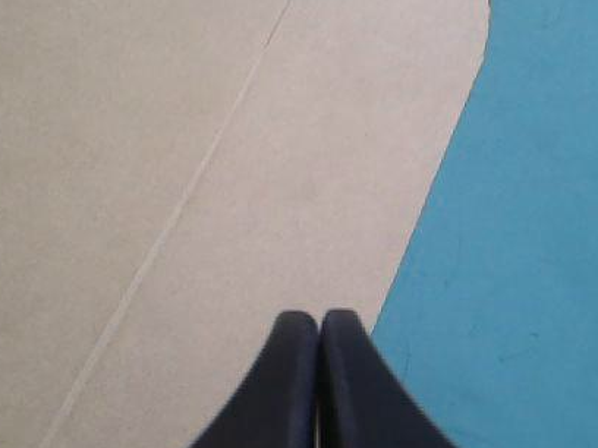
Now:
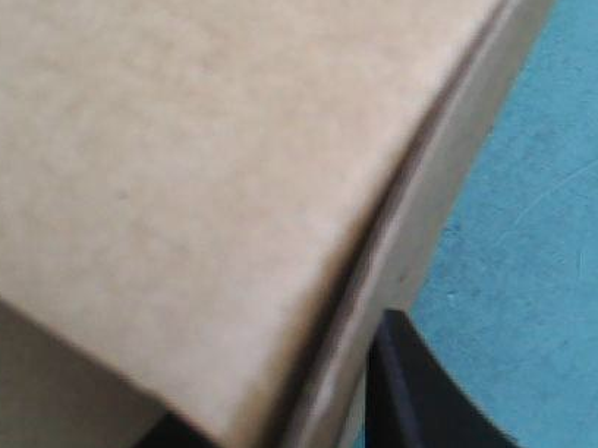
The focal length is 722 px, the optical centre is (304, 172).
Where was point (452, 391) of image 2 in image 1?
on the gripper
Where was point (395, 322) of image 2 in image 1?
on the gripper
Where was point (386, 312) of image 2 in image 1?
on the gripper
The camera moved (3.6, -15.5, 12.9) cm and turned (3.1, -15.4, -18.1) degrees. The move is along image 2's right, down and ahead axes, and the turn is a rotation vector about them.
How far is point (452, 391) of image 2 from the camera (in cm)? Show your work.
Same point in image 1: it moves with the camera, so can't triangulate
Depth by eye ≈ 9.1 cm
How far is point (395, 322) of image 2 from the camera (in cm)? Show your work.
Same point in image 1: it moves with the camera, so can't triangulate
Depth by eye ≈ 11.2 cm
